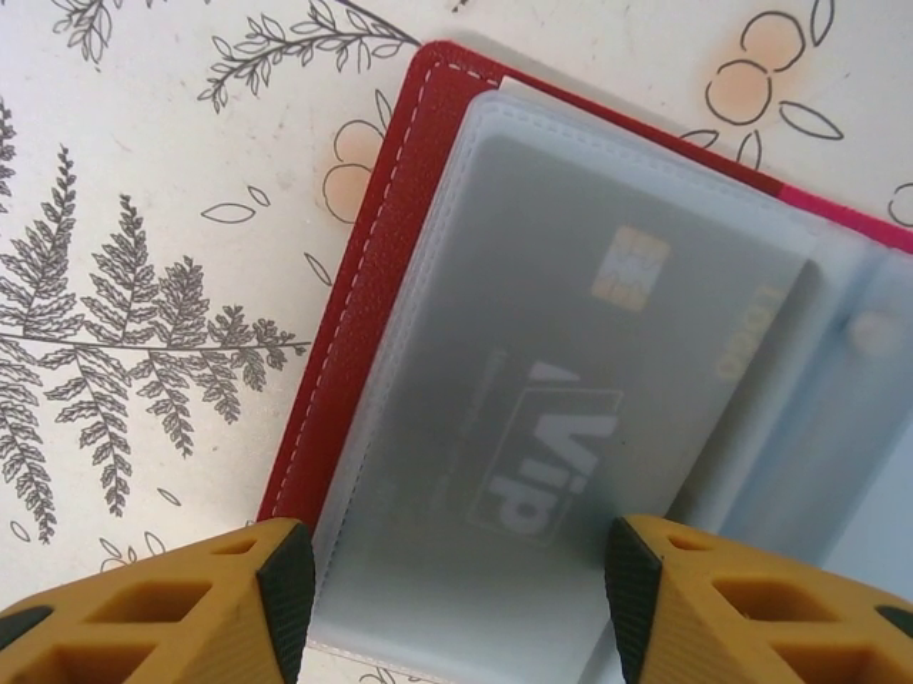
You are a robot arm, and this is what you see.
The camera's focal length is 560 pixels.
Tell me whether the wallet at column 591, row 321 sits left of the fingers.

no

Moving forward 0.02 m along where it's aimed, does the hand stay short of the wallet at column 591, row 321?

no

Compute the lateral displacement of the red cover at column 448, row 74 from the center of the fingertips. Answer in m. Use signs: + is right.

-0.002

Report the distance the red cover at column 448, row 74 lies ahead of the fingertips along the gripper's heading. Answer in m.

0.025

